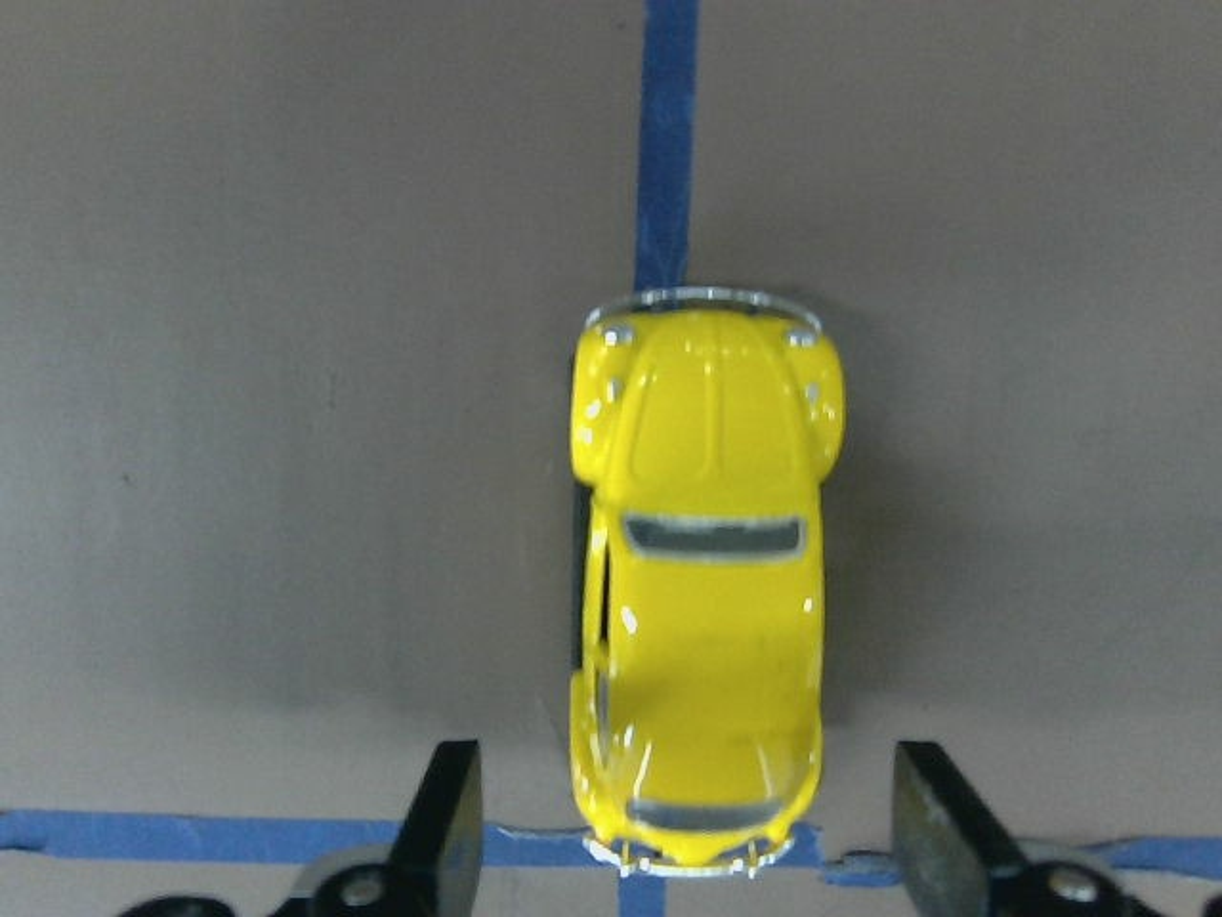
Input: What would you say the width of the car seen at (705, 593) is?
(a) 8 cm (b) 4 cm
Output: b
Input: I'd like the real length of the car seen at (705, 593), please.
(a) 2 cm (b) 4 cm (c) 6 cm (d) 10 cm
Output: d
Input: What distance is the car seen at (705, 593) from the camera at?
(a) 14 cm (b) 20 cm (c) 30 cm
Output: a
